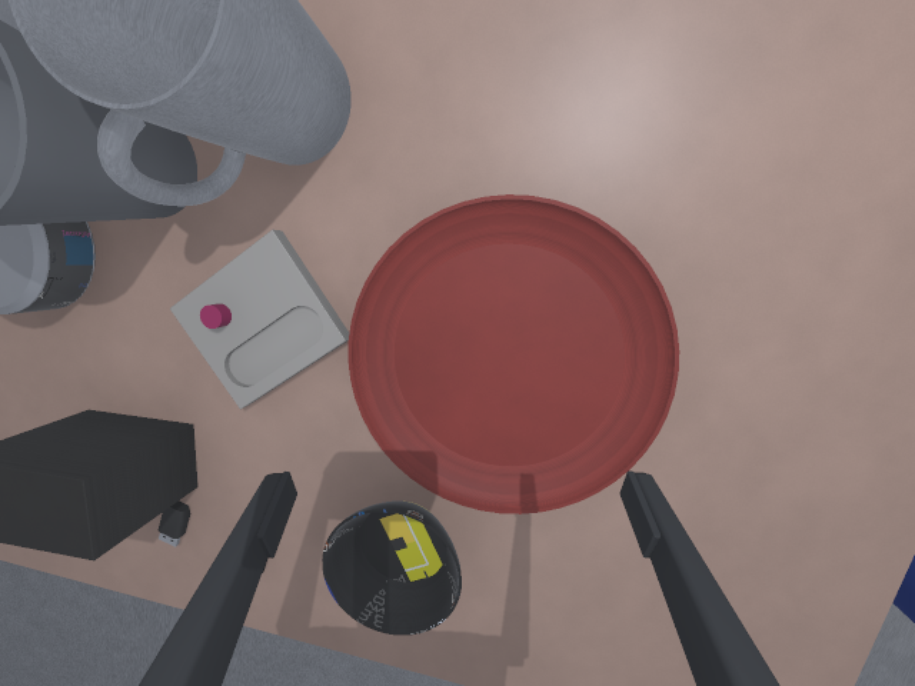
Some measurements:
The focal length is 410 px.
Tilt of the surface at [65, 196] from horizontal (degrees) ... 82
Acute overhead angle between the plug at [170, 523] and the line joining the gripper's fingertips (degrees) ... 68
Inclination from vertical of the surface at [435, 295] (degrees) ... 90
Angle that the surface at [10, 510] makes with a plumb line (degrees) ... 90
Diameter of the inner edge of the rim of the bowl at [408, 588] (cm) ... 8.1
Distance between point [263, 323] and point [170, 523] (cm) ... 16.8
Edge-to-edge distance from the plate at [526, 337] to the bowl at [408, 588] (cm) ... 1.2
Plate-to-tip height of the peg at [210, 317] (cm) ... 0.9
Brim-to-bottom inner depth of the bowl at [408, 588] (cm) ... 2.7
